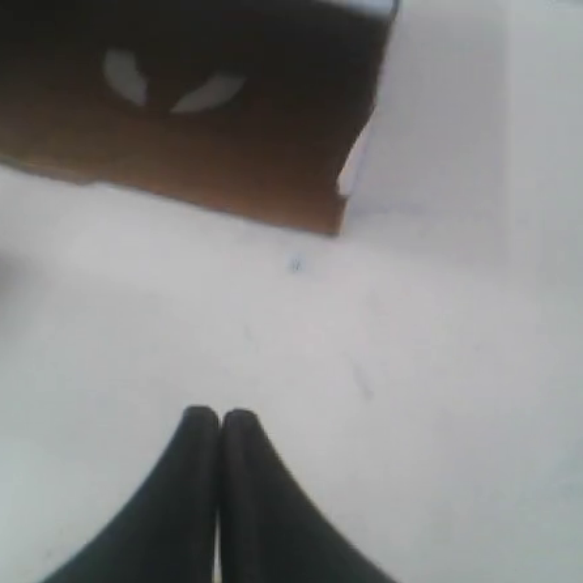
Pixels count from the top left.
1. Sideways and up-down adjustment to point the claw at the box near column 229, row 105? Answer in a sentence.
Move 0.9 cm right and 4.1 cm up to align with the box near column 229, row 105.
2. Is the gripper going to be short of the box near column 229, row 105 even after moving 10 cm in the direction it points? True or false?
True.
